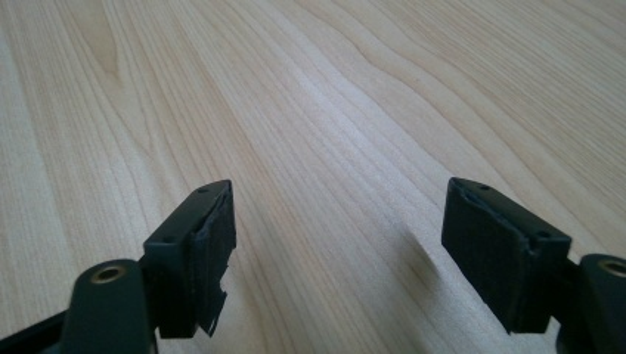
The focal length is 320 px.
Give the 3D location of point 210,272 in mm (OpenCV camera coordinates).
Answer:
(-23, 21, 71)

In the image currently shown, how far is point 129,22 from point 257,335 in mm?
166

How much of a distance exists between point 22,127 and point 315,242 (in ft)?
0.440

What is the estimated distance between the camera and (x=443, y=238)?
0.345ft

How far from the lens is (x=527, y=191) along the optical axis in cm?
12.4

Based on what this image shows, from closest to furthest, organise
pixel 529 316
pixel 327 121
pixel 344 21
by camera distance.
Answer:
1. pixel 529 316
2. pixel 327 121
3. pixel 344 21

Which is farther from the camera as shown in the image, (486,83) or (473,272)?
(486,83)

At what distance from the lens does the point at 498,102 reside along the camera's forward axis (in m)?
0.144

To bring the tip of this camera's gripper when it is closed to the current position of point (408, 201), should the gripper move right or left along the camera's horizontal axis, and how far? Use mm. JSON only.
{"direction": "right", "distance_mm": 28}

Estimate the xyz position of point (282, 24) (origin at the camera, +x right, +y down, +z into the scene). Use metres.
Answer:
(-0.015, -0.079, 0.166)

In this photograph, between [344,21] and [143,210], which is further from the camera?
[344,21]

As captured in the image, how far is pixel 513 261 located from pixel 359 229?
2.23 inches

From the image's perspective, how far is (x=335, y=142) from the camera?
0.134 m

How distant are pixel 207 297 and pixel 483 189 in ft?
0.241

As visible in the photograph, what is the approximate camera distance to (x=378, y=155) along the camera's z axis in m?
0.131

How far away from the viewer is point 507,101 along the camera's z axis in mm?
144

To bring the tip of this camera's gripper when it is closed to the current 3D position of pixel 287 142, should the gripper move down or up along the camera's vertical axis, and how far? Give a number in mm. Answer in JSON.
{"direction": "up", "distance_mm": 21}

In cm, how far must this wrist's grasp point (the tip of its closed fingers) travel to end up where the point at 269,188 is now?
2.8

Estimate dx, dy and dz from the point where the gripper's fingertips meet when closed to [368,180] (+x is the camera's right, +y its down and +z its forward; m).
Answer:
(0.013, -0.005, 0.014)

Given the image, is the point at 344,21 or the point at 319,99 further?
the point at 344,21

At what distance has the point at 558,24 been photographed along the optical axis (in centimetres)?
16.7

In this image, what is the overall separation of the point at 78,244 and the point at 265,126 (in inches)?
3.19

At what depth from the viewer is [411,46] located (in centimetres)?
15.9

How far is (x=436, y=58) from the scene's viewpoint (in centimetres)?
15.6

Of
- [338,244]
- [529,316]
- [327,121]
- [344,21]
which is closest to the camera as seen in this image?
[529,316]

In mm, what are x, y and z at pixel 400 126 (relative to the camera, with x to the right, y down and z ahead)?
(38, -22, 138)

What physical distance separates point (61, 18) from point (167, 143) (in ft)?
0.353
